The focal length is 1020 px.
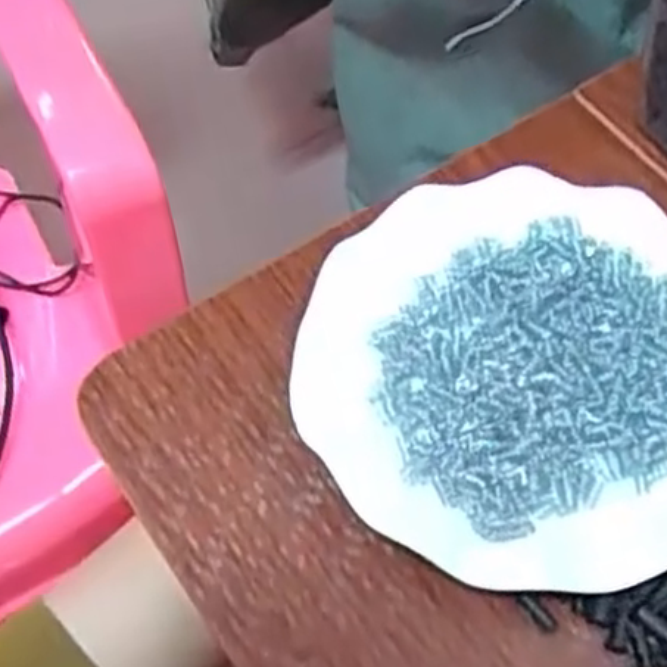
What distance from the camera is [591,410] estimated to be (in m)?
0.41

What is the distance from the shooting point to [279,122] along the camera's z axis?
108.1 centimetres

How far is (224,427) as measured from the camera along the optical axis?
422 millimetres

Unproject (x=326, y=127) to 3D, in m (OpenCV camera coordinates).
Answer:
(-0.008, -0.215, 1.085)

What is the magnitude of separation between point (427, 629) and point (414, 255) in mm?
157

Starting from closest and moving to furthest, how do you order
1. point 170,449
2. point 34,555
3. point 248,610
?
1. point 248,610
2. point 170,449
3. point 34,555

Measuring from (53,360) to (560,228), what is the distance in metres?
0.41

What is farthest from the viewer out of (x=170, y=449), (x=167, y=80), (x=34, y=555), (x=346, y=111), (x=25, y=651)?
(x=167, y=80)

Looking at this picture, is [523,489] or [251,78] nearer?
[523,489]

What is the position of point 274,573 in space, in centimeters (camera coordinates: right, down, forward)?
(-2.3, 9.3, 38.9)

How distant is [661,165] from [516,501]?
0.18 meters

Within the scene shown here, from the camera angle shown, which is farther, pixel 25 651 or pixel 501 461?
pixel 25 651

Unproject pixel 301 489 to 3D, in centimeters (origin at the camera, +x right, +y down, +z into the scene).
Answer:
(-1.3, 6.3, 40.7)

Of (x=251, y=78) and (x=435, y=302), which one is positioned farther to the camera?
(x=251, y=78)

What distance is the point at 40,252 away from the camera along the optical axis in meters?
0.72

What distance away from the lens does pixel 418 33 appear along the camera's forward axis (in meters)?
0.71

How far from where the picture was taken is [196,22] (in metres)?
1.02

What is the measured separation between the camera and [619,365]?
41.1 centimetres

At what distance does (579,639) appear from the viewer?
1.219 ft

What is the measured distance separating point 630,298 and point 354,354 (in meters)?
0.12

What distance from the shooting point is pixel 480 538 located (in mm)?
378

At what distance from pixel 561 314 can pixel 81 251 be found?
0.38 m

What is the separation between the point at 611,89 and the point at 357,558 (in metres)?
0.27
